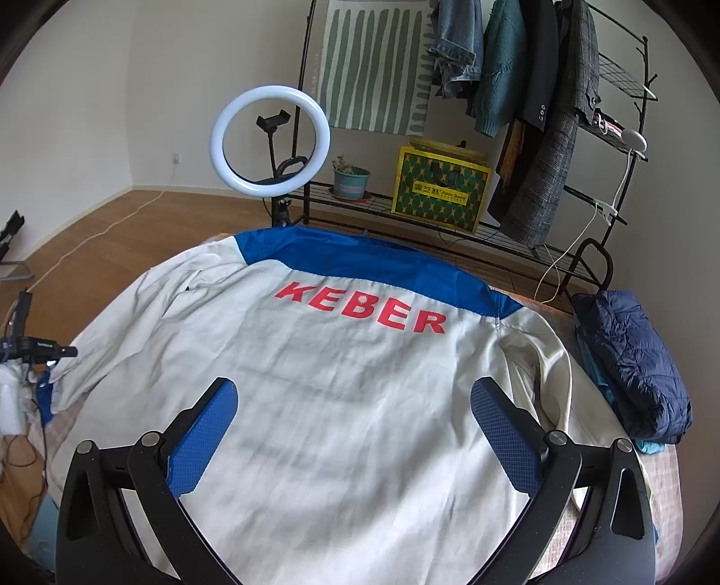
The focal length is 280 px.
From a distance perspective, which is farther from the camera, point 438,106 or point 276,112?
point 276,112

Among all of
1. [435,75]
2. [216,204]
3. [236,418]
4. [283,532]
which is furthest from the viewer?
[216,204]

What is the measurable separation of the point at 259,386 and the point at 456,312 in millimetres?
299

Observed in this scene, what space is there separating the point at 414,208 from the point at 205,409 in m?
0.976

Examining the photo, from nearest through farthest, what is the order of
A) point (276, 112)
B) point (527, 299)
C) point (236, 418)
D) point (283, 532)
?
point (283, 532) → point (236, 418) → point (527, 299) → point (276, 112)

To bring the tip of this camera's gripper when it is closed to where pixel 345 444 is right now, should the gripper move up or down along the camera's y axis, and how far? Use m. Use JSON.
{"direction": "down", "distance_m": 0.105}

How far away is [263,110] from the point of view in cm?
122.1

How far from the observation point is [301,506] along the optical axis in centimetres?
18.6

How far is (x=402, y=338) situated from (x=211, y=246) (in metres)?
0.392

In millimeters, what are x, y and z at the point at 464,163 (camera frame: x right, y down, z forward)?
(360, -450, 791)

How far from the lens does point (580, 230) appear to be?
1043mm

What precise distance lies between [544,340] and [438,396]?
190 millimetres

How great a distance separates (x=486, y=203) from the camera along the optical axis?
3.523 ft

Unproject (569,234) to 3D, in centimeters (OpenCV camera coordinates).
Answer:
(109.7, -33.2, 108.6)

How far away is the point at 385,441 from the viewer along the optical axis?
24.8cm

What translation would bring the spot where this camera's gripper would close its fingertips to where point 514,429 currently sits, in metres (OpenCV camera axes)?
(0.049, 0.005, -0.059)

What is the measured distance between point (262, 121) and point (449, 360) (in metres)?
0.488

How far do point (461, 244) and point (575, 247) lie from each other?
25.43 inches

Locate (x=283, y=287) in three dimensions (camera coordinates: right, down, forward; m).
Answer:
(-0.115, -0.018, 0.431)

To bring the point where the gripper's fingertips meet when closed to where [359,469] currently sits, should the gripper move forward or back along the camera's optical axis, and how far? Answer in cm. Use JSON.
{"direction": "forward", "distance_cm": 9.3}

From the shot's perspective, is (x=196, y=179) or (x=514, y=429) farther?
(x=196, y=179)

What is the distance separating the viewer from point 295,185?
54.4 centimetres

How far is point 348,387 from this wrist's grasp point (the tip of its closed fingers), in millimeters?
179

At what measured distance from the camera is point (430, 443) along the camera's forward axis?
0.806ft

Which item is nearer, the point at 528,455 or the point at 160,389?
the point at 528,455

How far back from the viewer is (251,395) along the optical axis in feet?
0.910

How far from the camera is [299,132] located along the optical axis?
121.7 centimetres
